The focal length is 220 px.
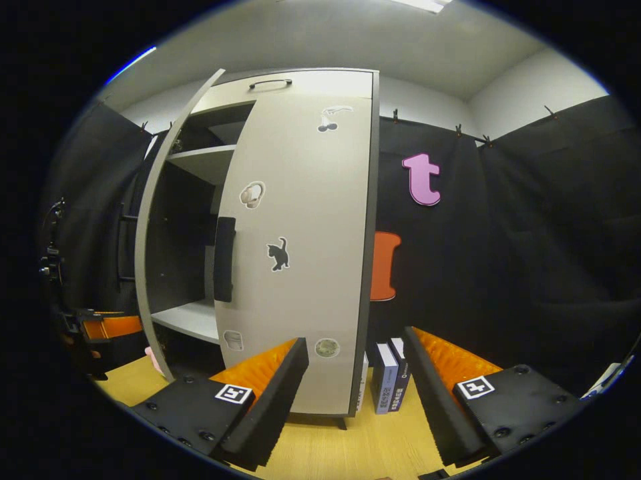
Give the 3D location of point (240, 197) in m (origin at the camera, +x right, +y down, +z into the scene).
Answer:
(-0.187, -0.110, 0.460)

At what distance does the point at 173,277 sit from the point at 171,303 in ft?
0.398

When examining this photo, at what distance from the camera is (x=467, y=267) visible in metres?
0.941

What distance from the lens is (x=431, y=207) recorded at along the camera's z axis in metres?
1.020

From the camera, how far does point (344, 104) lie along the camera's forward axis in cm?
46.8

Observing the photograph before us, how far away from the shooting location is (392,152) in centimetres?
108.1

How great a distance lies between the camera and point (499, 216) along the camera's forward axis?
0.887m

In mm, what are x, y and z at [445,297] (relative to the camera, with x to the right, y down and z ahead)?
(648, 346, 941)

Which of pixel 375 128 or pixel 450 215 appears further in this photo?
pixel 450 215

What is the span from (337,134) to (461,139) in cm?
120.7

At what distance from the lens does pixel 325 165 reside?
452 millimetres

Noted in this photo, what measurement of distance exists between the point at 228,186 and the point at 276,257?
0.754ft

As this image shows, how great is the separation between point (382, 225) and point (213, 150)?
84.6cm

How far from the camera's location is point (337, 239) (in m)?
0.432

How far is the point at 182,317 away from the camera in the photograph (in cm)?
62.0

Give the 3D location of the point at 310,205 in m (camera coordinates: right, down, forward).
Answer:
(-0.021, -0.082, 0.445)

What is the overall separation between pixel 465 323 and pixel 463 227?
620mm

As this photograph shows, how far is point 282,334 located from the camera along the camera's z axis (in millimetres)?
426

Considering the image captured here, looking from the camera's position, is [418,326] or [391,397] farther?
[418,326]

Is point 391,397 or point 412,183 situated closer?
point 391,397

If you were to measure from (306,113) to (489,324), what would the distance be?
4.404 feet
